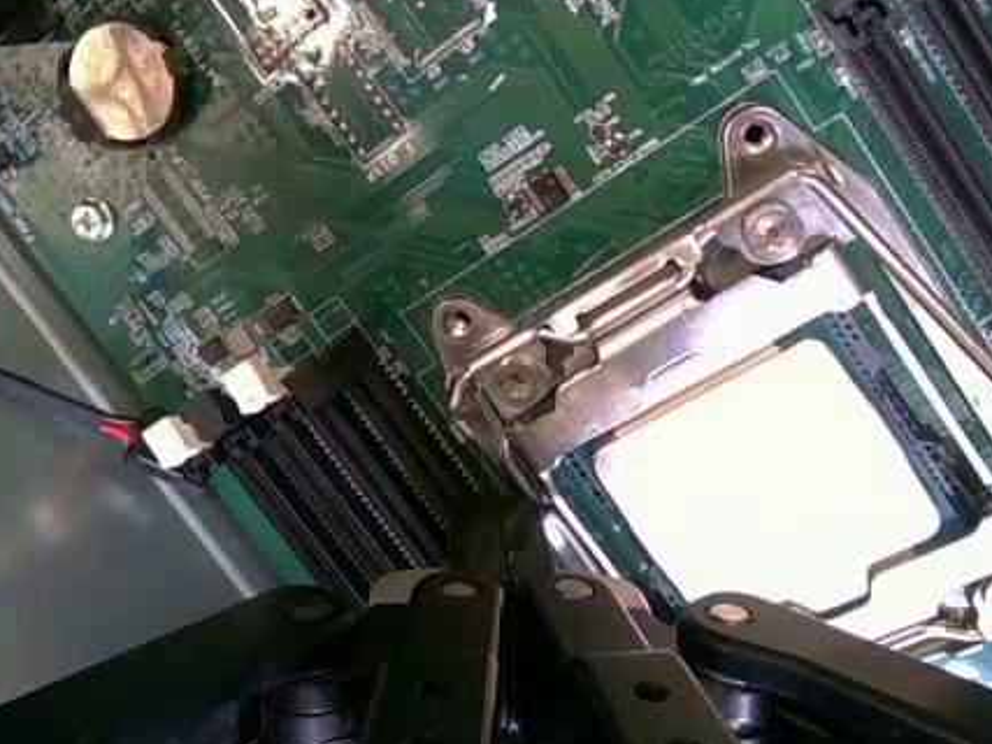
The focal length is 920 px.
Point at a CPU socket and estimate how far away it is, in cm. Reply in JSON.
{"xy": [798, 410], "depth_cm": 14.0}
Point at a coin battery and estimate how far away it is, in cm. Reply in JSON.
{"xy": [124, 80], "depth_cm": 15.4}
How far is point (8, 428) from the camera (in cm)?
15.4
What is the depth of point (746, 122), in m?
0.137
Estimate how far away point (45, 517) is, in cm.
15.0
